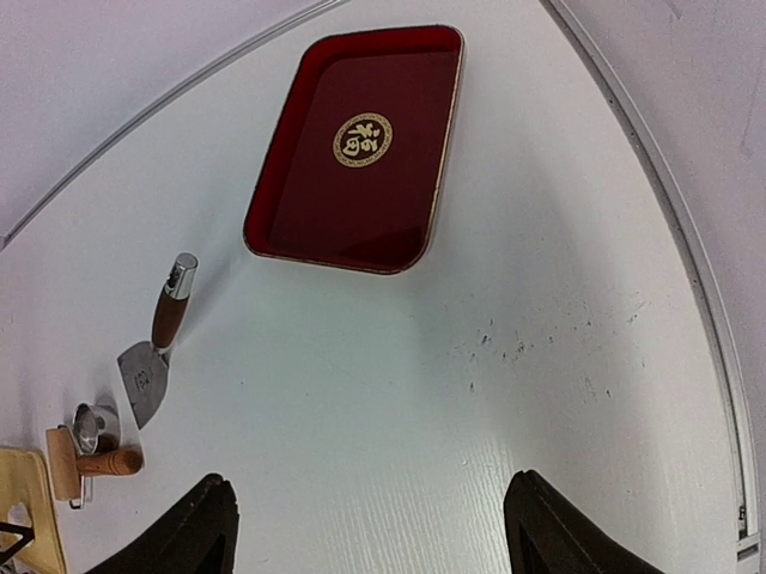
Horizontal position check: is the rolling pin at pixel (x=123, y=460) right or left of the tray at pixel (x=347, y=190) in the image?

left

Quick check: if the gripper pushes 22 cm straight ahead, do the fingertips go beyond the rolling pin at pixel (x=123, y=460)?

yep

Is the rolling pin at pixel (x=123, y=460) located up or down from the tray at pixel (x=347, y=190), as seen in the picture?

down

